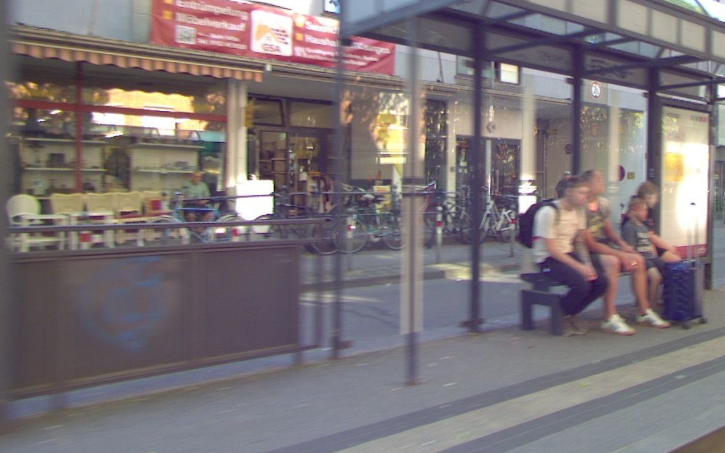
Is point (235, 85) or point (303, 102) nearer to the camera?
point (235, 85)

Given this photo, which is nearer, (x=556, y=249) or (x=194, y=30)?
(x=556, y=249)

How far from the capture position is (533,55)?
5.60m

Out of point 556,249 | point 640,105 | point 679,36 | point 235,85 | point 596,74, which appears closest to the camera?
point 679,36

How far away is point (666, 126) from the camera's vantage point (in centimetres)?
674

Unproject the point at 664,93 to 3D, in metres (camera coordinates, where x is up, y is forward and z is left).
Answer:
(1.38, 6.58, -3.29)

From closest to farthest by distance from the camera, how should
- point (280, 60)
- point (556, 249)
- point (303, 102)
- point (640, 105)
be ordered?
point (556, 249), point (280, 60), point (303, 102), point (640, 105)

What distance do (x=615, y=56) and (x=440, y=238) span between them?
741 centimetres

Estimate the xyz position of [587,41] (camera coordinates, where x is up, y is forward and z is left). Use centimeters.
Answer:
(167, 577, -211)

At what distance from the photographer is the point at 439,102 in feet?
57.8

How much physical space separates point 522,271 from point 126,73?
36.3ft

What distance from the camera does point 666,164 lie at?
678 cm

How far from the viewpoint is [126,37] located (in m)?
11.1

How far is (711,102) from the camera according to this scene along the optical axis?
710 cm

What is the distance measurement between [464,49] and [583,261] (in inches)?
75.9

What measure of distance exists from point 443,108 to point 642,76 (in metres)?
10.6

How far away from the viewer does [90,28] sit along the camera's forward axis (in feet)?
36.1

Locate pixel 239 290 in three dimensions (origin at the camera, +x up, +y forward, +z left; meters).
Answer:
(-0.77, 8.59, 1.53)

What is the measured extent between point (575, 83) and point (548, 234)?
1.65 meters

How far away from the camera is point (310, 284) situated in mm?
9108

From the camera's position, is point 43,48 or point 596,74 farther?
point 43,48

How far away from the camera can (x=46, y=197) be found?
12.6 m

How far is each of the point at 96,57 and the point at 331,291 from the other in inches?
217
